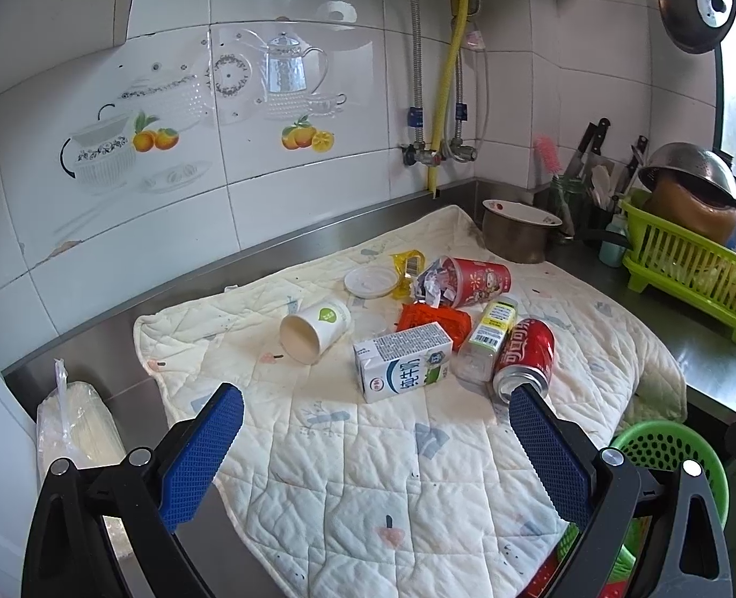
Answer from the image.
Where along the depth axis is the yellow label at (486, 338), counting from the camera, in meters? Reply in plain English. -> The yellow label at (486, 338) sits 0.376 m from the camera.
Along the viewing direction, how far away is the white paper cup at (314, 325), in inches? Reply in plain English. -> The camera is separated from the white paper cup at (314, 325) by 15.9 in.
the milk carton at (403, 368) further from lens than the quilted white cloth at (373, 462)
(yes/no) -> Yes.
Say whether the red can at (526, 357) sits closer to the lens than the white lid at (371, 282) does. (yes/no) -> Yes.
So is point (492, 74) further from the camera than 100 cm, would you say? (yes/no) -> No.
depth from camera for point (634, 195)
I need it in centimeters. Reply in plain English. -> Measured from the camera, point (634, 195) is 57.0 cm away.
